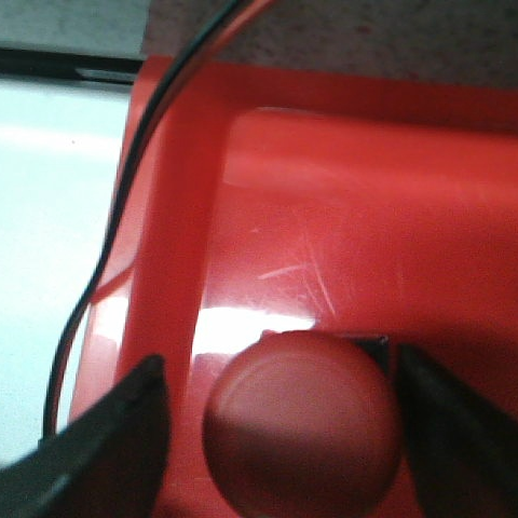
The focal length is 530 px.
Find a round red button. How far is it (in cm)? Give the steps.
Position in the image: (302, 432)
Endpoints: (203, 424), (398, 424)
Apparent span = 398 - 203 = 195 px
Real span ≈ 3.7 cm
Distance from the camera = focal length · real span / apparent span = 530 · 3.7 / 195 = 10.1 cm
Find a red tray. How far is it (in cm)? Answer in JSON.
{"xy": [421, 215], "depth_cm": 17.5}
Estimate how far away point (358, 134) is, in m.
0.180
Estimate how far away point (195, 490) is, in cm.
17.6
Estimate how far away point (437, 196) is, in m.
0.175
